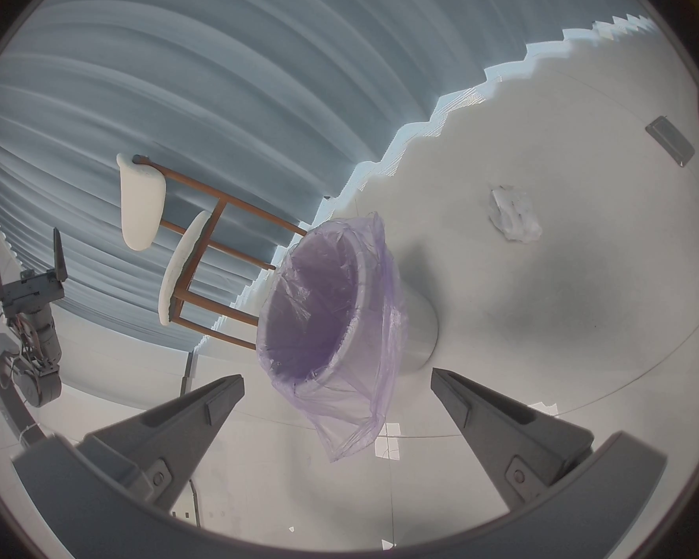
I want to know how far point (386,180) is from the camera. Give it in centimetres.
63.0 cm.
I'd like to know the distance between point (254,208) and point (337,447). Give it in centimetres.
75.7 cm.
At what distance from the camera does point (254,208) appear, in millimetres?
694 mm.
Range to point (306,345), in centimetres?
33.8 cm.
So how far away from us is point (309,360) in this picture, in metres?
0.299 m.
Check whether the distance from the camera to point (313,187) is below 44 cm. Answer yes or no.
No.
